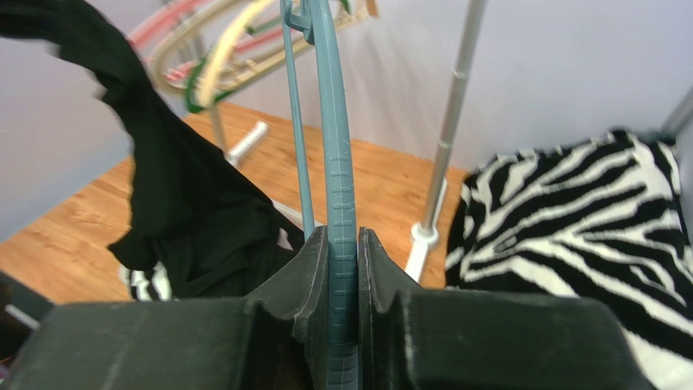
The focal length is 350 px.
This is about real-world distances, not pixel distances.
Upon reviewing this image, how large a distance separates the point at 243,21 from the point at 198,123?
696 mm

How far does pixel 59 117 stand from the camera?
0.814 m

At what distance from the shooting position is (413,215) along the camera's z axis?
0.792 m

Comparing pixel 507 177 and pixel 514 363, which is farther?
pixel 507 177

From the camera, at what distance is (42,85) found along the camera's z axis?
76.4 cm

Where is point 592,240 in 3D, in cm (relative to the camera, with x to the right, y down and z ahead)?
(34.9, 6.5, 48.3)

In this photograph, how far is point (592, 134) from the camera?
71.2 cm

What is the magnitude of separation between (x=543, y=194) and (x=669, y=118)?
0.293m

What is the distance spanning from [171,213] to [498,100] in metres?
0.678

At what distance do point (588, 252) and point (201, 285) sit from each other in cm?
50.5

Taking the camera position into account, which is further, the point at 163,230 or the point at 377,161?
the point at 377,161

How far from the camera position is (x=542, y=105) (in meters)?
0.717

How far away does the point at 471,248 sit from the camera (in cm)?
64.7

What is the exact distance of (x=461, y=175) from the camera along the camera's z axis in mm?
885

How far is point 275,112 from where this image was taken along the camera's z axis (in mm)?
1074

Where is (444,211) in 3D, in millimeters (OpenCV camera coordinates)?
(233, 40, 796)

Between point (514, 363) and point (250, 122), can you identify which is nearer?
point (514, 363)
